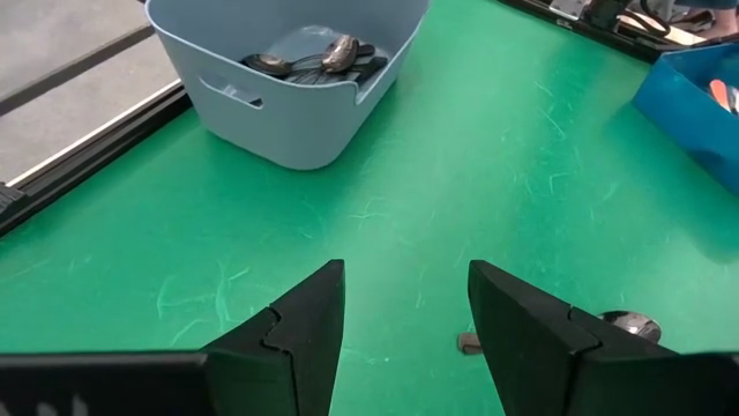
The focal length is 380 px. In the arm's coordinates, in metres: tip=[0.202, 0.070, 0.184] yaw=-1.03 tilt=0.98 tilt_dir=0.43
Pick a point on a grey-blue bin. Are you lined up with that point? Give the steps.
Grey-blue bin: at (296, 128)
Where the gripper would land if lowered straight down: (346, 394)
Offset right in the image ≈ -0.055 m
Offset up in the image ≈ 0.186 m
Image right, in the arm's axes = (cos(yaw), sin(yaw)) = (cos(-1.03), sin(-1.03)) = (0.515, -0.857)
Image up, in the arm's axes = (-sin(yaw), cos(yaw)) = (0.857, 0.515)
Move = offset right × image right + offset up × image up = -0.055 × (0.515, -0.857) + 0.186 × (0.857, 0.515) = (0.131, 0.143) m
Target = tip + move = (0.202, 0.070) + (0.131, 0.143) = (0.333, 0.213) m
Distance to move = √(0.131² + 0.143²) = 0.194 m
Lined up (within 0.02 m)? 0.194 ≥ 0.02, so no
